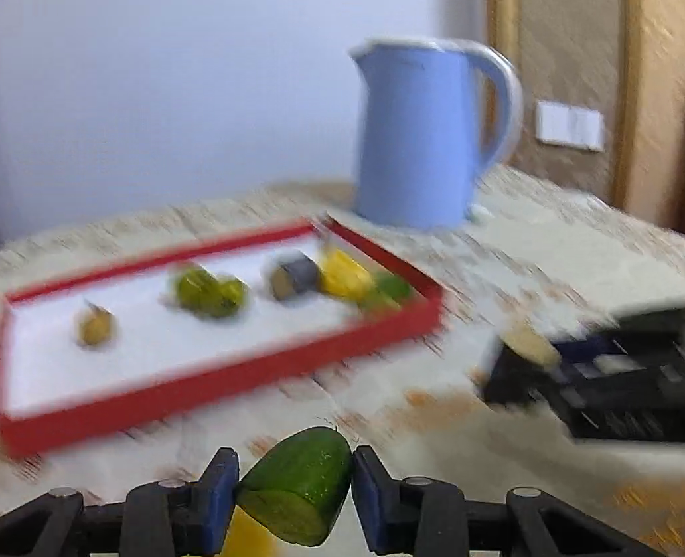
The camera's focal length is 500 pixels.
Can you tell how much farther the camera is from the point at 463,92 than from the point at 274,378?
Along the optical axis, the point at 463,92 lies beyond the point at 274,378 by 26.2 centimetres.
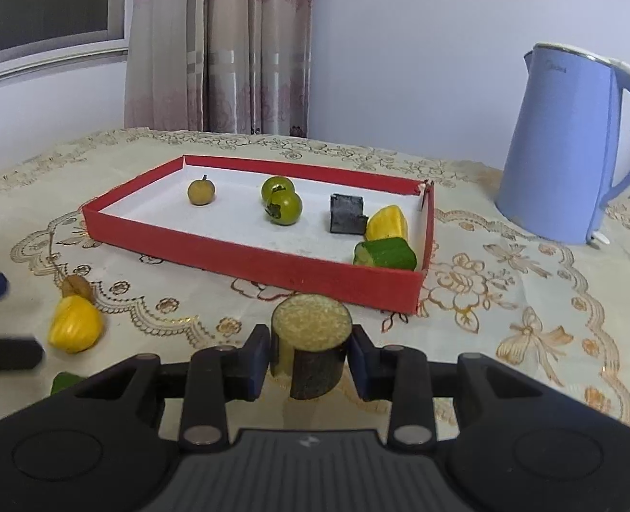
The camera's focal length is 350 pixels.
Can you tell how much farther the camera is from the point at 580,78 than from the point at 216,411?
Along the optical axis, the point at 580,78 lies beyond the point at 216,411 by 21.1 centimetres.
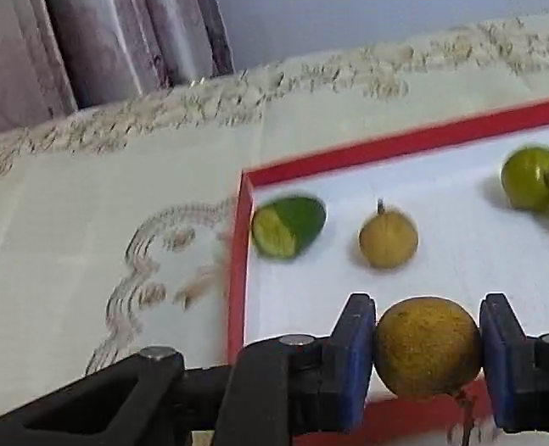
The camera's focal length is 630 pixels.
Can you tell how much farther the camera is from the point at 329,78 than from the point at 487,147?
Along the optical axis, the point at 329,78 lies beyond the point at 487,147 by 18.2 centimetres.
